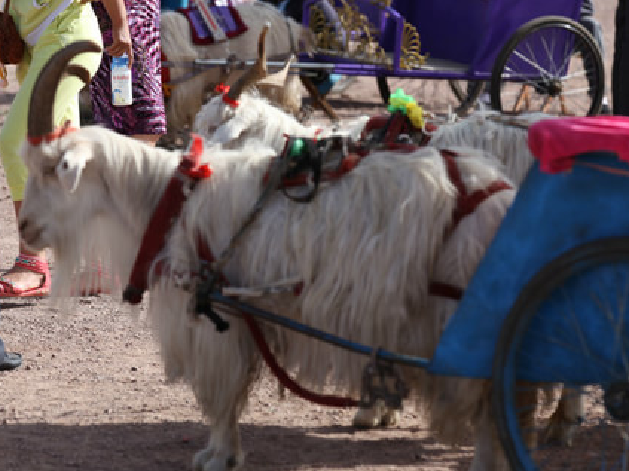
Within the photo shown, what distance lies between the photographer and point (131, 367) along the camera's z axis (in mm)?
9963

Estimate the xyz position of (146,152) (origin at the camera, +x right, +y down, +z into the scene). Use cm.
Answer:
(-54, -27, 753)

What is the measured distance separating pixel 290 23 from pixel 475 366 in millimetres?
11224

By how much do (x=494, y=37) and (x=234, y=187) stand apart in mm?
9474

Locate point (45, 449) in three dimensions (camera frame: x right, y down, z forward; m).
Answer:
(-0.94, 0.75, 8.21)

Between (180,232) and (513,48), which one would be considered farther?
(513,48)

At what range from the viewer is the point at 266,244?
719 cm

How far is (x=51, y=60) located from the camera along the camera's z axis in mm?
7170

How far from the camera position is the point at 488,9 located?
53.9 feet

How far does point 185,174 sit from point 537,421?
198 cm

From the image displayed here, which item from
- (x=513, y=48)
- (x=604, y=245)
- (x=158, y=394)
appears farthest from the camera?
(x=513, y=48)

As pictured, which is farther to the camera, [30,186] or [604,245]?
[30,186]

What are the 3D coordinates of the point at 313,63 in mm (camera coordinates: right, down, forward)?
(-11, -1270, 17297)

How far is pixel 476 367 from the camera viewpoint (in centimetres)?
661

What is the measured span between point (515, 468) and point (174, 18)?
1081 cm

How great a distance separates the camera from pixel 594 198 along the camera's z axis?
624cm

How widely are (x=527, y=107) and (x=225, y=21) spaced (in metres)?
2.56

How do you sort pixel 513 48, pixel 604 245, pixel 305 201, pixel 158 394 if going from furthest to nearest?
pixel 513 48 → pixel 158 394 → pixel 305 201 → pixel 604 245

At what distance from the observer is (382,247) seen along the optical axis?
689 cm

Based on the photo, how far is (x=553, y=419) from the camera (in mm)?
8139

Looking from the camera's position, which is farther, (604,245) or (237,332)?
(237,332)

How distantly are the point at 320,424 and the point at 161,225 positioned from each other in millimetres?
1677

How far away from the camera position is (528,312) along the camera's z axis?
625cm
